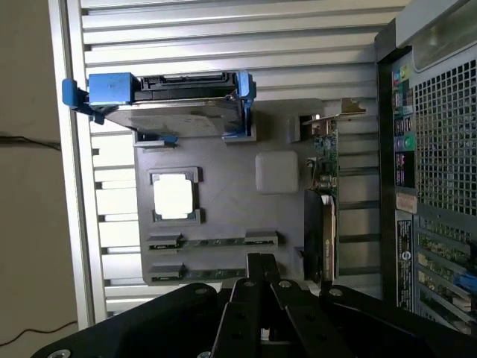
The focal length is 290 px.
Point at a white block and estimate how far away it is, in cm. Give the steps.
Location: (277, 172)
Edges: (256, 172), (298, 172)
Apparent size = 298 - 256 = 42 px
Real size: about 2.8 cm
Distance = focal length * real size / apparent size = 290 * 2.8 / 42 = 19.3 cm
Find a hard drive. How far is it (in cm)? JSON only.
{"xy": [179, 119], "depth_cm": 23.0}
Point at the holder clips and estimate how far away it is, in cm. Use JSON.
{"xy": [261, 239], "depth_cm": 31.9}
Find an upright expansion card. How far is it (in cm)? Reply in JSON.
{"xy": [326, 202], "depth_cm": 26.1}
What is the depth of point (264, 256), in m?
0.149
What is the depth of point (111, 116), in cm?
20.8
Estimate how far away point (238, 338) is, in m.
0.075
